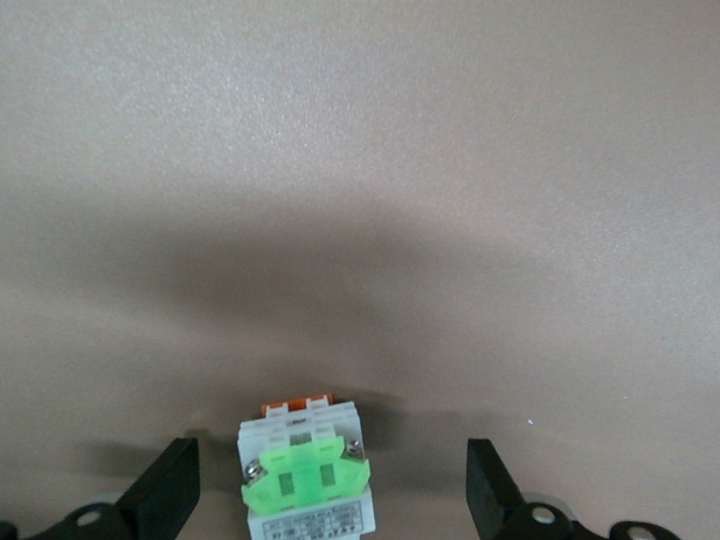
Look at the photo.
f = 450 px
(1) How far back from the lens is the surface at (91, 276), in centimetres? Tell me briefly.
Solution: 13.4 cm.
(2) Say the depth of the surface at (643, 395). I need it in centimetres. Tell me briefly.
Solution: Around 17.7 cm.
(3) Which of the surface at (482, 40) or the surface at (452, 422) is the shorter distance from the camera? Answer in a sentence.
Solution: The nearer one is the surface at (482, 40).
